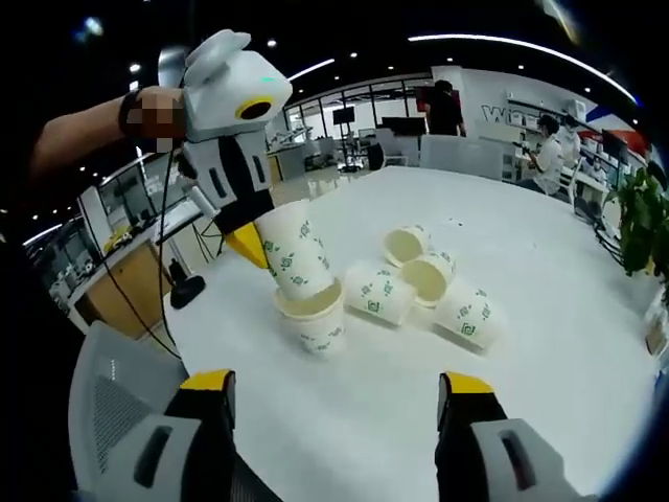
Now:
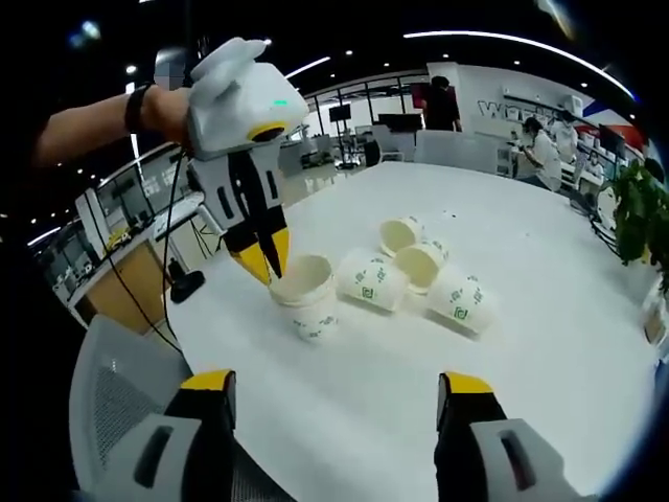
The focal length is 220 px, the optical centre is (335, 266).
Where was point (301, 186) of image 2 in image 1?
[304, 189]
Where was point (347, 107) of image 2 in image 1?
[351, 109]
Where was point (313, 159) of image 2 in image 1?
[316, 162]
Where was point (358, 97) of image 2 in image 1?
[361, 100]
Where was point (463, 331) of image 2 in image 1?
[470, 346]
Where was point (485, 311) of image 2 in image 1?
[492, 326]
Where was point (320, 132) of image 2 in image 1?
[323, 134]
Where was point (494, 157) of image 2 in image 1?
[500, 163]
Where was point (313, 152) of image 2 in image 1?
[316, 154]
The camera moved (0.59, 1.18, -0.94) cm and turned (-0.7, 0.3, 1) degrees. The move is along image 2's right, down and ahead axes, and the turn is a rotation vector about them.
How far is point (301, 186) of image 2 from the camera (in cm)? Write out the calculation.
Same point in image 1: (304, 189)
Lens distortion: small
With the camera's turn undone = (304, 189) rotated by (0.7, -0.3, -1) degrees = (301, 186)
Disparity in x = 301 - 301 = 0 px, too small to triangulate
Estimated depth: about 355.0 cm
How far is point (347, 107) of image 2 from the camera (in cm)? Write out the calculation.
Same point in image 1: (351, 109)
Lens distortion: too large to triangulate
Estimated depth: about 322.6 cm
